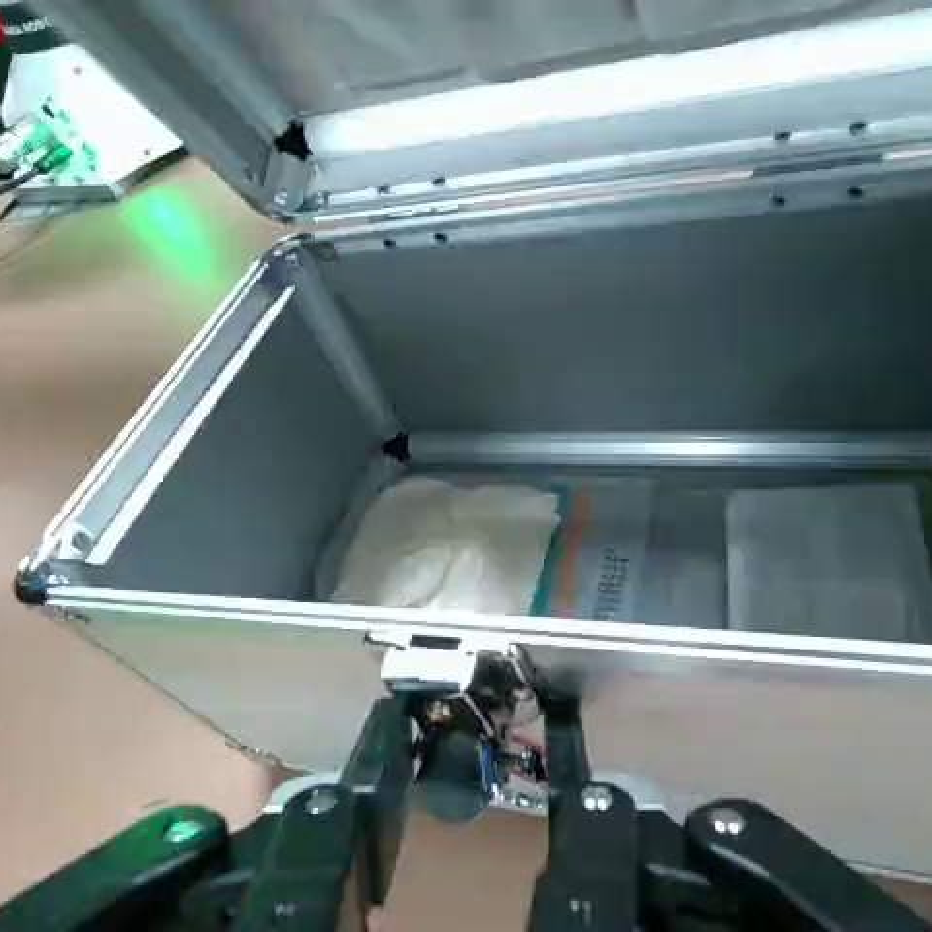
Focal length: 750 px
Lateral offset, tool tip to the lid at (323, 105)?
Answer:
Left by 6.3 centimetres
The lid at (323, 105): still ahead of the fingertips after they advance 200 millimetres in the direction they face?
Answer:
Nope
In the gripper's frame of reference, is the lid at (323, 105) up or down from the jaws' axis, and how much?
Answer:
Up by 17.1 centimetres
